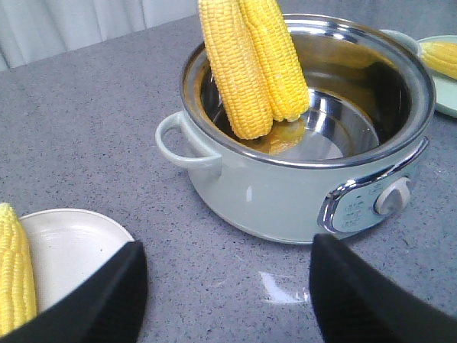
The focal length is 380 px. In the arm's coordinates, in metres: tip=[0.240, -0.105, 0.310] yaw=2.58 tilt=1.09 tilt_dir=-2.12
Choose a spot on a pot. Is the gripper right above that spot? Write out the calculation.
Pot: pixel (337, 183)
Going straight down, the gripper lands: below the image
Error right in the image ≈ 0.085 m
Error up in the image ≈ 0.127 m
Image right, in the arm's axes = (cos(yaw), sin(yaw)) = (cos(2.58), sin(2.58)) = (-0.846, 0.533)
Image up, in the arm's axes = (-sin(yaw), cos(yaw)) = (-0.533, -0.846)
Move = error right × image right + error up × image up = 0.085 × (-0.846, 0.533) + 0.127 × (-0.533, -0.846) = (-0.140, -0.062) m
Goal = tip + move = (0.240, -0.105) + (-0.140, -0.062) = (0.100, -0.167) m
Length of the move = √((-0.140)² + (-0.062)²) = 0.153 m
Lined up (within 0.02 m)? 0.153 ≥ 0.02, so no
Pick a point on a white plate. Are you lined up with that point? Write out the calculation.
White plate: pixel (72, 241)
Going straight down, the gripper lands: below the image
Error right in the image ≈ -0.160 m
Error up in the image ≈ 0.142 m
Image right, in the arm's axes = (cos(yaw), sin(yaw)) = (cos(2.58), sin(2.58)) = (-0.846, 0.533)
Image up, in the arm's axes = (-sin(yaw), cos(yaw)) = (-0.533, -0.846)
Move = error right × image right + error up × image up = -0.160 × (-0.846, 0.533) + 0.142 × (-0.533, -0.846) = (0.060, -0.205) m
Goal = tip + move = (0.240, -0.105) + (0.060, -0.205) = (0.300, -0.310) m
Length of the move = √(0.060² + (-0.205)²) = 0.214 m
Lined up (within 0.02 m)? 0.214 ≥ 0.02, so no
